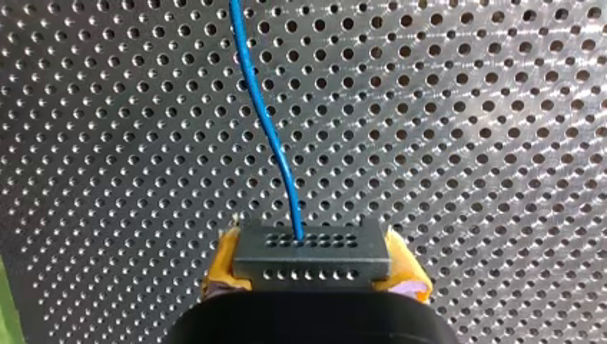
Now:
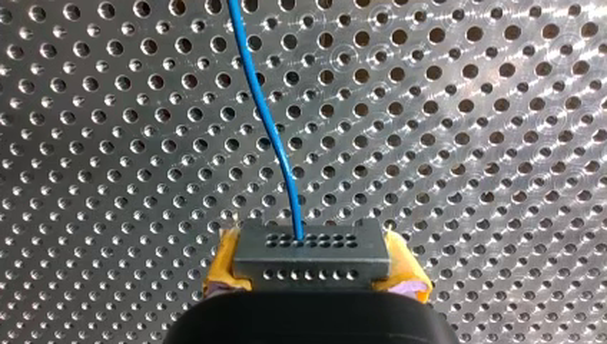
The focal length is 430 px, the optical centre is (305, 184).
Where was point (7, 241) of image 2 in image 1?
[128, 288]
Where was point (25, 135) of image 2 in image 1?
[154, 214]
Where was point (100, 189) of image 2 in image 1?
[203, 254]
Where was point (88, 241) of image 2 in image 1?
[188, 290]
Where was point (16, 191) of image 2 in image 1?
[141, 252]
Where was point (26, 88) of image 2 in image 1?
[159, 183]
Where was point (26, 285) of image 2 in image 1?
[136, 321]
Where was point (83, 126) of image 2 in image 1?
[197, 210]
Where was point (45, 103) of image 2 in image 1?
[171, 194]
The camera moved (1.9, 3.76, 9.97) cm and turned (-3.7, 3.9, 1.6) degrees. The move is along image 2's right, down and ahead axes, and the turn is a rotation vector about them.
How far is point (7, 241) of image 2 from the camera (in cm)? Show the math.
In image 1: (128, 288)
Lens distortion: small
Without the rotation = (128, 288) rotated by (3.7, -3.9, -1.6) degrees = (98, 267)
Parallax in x = 98 - 7 = 91 px
Pixels from centre = 98 - 305 = -207 px
Depth = (focal length * move right - pixels from centre * move ahead) / parallax = (430 * 1.9 - (-207) * 9.97) / 91 = (817 - (-2063.79)) / 91 = 2880.79 / 91 = 31.7 cm
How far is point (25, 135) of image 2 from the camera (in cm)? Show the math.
In image 1: (154, 214)
Lens distortion: small
Without the rotation = (154, 214) rotated by (3.7, -3.9, -1.6) degrees = (121, 191)
Parallax in x = 121 - 25 = 96 px
Pixels from centre = 121 - 305 = -184 px
Depth = (focal length * move right - pixels from centre * move ahead) / parallax = (430 * 1.9 - (-184) * 9.97) / 96 = (817 - (-1834.48)) / 96 = 2651.48 / 96 = 27.6 cm
